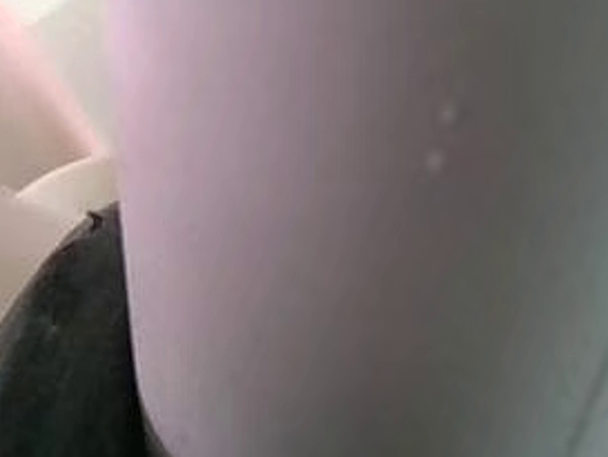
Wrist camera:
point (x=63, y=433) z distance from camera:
60 millimetres
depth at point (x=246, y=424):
57 millimetres
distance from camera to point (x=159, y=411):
63 millimetres
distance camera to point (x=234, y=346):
55 millimetres
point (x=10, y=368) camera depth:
64 millimetres
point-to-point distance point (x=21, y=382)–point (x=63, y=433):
6 millimetres
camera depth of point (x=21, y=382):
63 millimetres
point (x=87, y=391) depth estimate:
63 millimetres
